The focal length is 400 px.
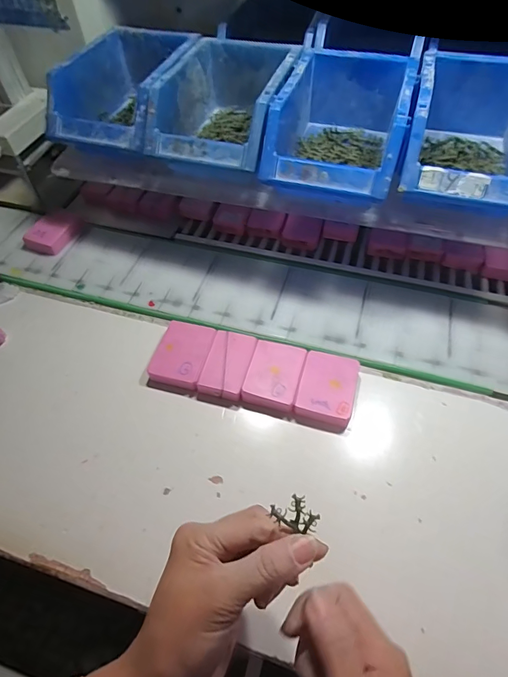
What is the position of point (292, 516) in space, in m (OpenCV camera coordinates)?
(0.023, 0.107, 0.242)

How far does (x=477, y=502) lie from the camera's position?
34.5 cm

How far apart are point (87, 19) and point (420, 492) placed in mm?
653

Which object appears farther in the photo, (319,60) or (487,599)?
(319,60)

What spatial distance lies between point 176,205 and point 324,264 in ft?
0.72

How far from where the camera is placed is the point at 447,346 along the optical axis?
42.4 centimetres

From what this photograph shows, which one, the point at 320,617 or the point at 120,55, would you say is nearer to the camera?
the point at 320,617

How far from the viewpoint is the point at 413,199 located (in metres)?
0.40

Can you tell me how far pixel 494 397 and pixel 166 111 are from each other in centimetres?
43.7

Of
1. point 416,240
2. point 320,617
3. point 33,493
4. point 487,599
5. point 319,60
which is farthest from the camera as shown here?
point 416,240

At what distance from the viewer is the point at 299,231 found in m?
0.52

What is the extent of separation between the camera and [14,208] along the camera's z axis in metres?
0.59

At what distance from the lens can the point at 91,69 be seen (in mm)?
462

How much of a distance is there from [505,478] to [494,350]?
13.1 cm

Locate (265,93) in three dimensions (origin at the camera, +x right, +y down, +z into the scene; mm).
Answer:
(11, -232, 382)

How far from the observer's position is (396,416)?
39.1 centimetres

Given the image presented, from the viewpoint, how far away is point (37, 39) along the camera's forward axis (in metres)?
0.56

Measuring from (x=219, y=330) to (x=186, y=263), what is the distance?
12.5 centimetres

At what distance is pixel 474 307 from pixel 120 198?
19.28 inches

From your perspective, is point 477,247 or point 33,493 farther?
point 477,247

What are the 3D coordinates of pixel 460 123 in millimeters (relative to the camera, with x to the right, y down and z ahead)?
(243, -253, 474)

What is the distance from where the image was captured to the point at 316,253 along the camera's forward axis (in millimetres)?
521

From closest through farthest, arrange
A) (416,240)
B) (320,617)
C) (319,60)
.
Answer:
1. (320,617)
2. (319,60)
3. (416,240)
